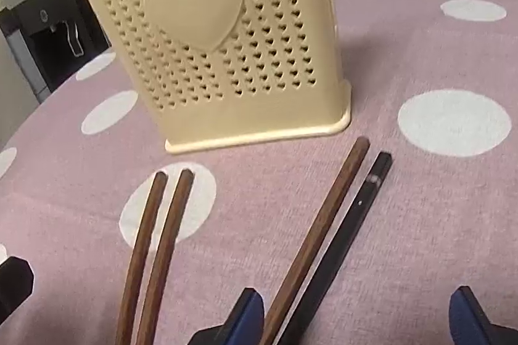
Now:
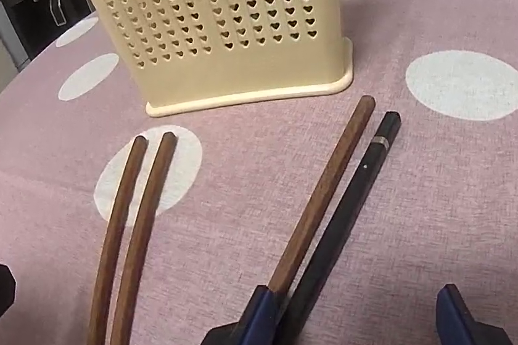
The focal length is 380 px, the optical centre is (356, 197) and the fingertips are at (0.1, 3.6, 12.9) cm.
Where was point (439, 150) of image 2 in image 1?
[425, 184]
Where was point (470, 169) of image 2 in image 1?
[451, 201]
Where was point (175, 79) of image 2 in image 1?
[191, 121]
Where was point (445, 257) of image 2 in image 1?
[424, 280]
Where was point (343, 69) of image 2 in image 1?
[341, 112]
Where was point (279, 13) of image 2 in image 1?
[282, 64]
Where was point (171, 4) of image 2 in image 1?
[186, 55]
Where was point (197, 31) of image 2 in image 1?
[209, 79]
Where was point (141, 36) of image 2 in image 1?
[160, 82]
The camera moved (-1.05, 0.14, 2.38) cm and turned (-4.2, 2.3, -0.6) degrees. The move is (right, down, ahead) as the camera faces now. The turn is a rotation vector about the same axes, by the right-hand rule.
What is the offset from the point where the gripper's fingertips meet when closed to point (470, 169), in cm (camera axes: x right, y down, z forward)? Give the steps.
Same point in image 1: (451, 201)
Lens distortion: small
With the camera's turn undone = (451, 201) rotated by (4.2, -2.3, 0.6) degrees = (435, 174)
Parallax in x = 435 - 470 = -35 px
Pixels from centre = 435 - 356 = 79 px
Depth = (focal length * move right - pixels from centre * move ahead) / parallax = (380 * (-1.05) - 79 * 2.38) / (-35) = (-399 - 188.02) / (-35) = -587.02 / (-35) = 16.8 cm
Right of the camera ~ 5.2 cm
Down from the camera ~ -1.3 cm
From the fingertips = (right, down, depth) - fingertips = (5.2, -1.3, 16.8) - (0.1, 3.6, 12.9) = (5.1, -4.9, 3.9) cm
Is that point where the fingertips would close? no
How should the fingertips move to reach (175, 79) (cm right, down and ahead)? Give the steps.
Same point in image 1: (191, 121)
Lens distortion: too large to triangulate
Depth by eye ~ 19.4 cm
Right of the camera ~ -10.4 cm
Down from the camera ~ -6.8 cm
From the fingertips = (right, down, depth) - fingertips = (-10.4, -6.8, 19.4) - (0.1, 3.6, 12.9) = (-10.5, -10.4, 6.5) cm
Is that point where the fingertips would close? no
